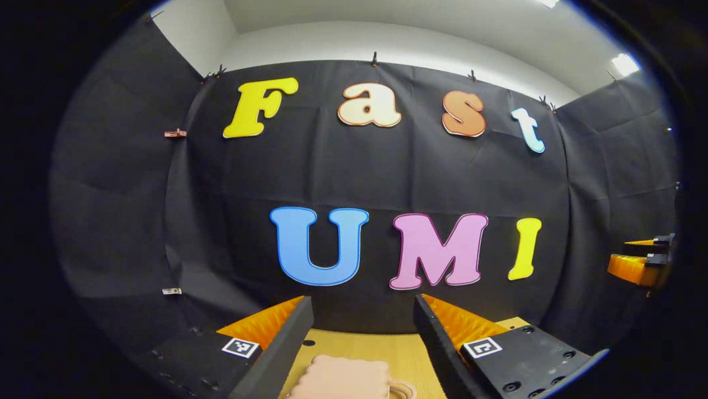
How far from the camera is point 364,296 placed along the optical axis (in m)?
0.710

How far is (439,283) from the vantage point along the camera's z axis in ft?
2.278

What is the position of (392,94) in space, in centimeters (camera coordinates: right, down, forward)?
(15.3, -49.7, 78.6)

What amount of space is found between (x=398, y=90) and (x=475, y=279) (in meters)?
0.929

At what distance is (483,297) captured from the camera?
69.4 cm

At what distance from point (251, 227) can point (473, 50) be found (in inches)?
63.95

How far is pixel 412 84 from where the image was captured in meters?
0.794

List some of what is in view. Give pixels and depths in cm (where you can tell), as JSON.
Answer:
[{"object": "worktop", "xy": [364, 346], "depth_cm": 66.6}, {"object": "pink suitcase", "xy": [338, 392]}]

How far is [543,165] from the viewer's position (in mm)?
714

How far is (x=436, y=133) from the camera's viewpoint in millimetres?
749

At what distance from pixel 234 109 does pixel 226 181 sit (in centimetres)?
37.2

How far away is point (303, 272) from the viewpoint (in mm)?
702

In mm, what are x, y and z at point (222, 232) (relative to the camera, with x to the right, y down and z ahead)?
(-512, 142, 715)

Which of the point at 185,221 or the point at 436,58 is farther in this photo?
the point at 436,58

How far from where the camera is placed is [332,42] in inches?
33.70

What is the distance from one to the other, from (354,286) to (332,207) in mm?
327
